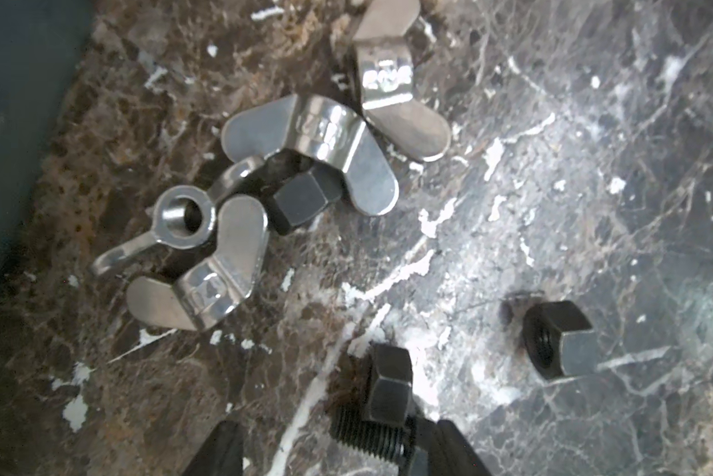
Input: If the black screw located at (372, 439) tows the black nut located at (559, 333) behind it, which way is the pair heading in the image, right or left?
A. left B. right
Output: A. left
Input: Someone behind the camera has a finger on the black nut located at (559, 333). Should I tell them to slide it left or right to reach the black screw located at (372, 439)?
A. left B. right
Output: A. left
